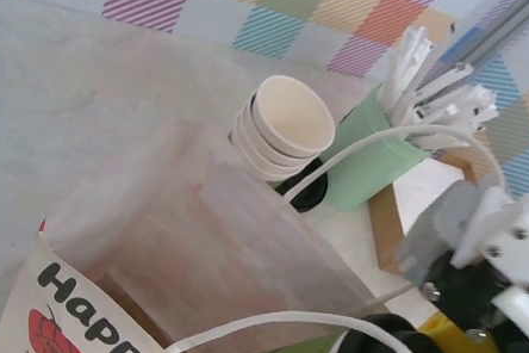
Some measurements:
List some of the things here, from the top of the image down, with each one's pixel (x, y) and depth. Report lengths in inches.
white paper cup: [288, 115]; 18.4 in
white paper cup: [244, 124]; 17.6 in
white paper cup: [263, 168]; 18.1 in
light green cup: [362, 174]; 23.5 in
black cup lid: [310, 197]; 23.7 in

